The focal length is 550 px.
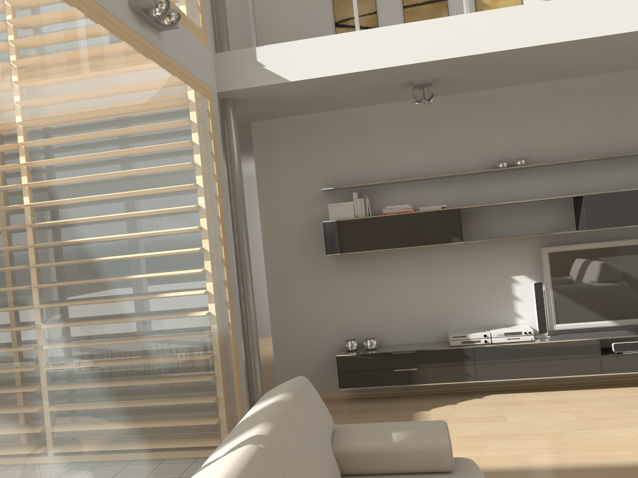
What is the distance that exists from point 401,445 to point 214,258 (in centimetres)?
195

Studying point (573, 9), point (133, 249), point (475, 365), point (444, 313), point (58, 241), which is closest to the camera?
point (58, 241)

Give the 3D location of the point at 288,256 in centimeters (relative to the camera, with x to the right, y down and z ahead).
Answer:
(-29, 17, 529)

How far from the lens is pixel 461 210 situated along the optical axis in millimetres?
5031

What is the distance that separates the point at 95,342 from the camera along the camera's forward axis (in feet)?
7.59

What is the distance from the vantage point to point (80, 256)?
2.27m

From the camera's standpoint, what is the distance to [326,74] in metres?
4.11

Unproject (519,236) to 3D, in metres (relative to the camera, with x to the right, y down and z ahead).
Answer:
(1.72, -0.02, 4.72)

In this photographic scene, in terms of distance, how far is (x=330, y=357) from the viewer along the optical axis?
5.23m

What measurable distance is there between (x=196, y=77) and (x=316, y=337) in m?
2.63

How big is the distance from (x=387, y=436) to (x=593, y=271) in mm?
3143

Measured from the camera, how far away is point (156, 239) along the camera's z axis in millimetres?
2974

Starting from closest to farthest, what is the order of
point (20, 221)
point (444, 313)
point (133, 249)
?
point (20, 221), point (133, 249), point (444, 313)

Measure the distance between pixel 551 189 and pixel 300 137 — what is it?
2331 mm

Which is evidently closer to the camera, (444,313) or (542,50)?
(542,50)

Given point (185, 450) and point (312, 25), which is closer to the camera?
point (185, 450)

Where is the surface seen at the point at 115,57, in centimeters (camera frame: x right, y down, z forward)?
(-100, -90, 273)

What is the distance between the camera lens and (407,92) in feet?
15.8

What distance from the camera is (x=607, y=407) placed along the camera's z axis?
424cm

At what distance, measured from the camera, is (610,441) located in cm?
359

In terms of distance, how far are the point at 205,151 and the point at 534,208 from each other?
2.94 metres

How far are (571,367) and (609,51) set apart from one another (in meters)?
2.53

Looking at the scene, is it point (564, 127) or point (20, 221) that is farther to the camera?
point (564, 127)
